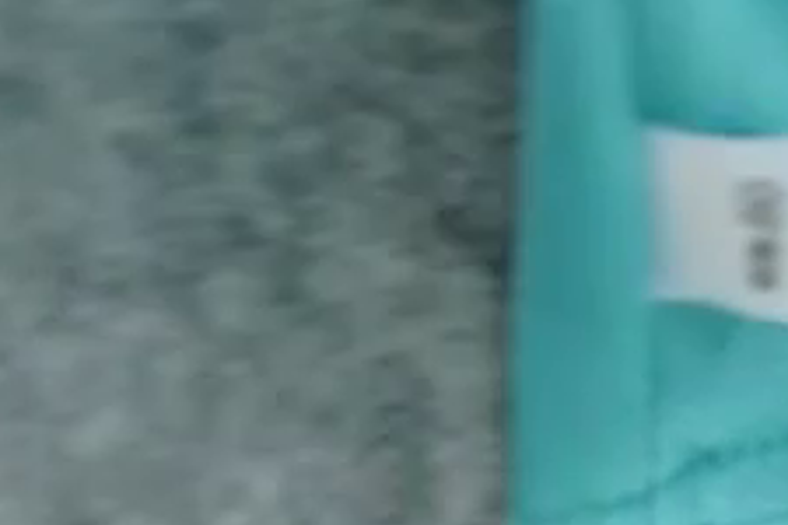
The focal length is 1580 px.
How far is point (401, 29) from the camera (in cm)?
12.7
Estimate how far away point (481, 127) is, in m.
0.128
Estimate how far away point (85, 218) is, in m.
0.127
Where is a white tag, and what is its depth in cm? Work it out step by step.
Position in the image: (772, 225)
Endpoints: (776, 319), (779, 137)
Span in the image = √((779 - 776)² + (319 - 137)²) = 182 px
Actual span ≈ 1.4 cm
Distance from the camera = focal length × actual span / span in the image = 1580 × 1.4 / 182 = 12.2 cm
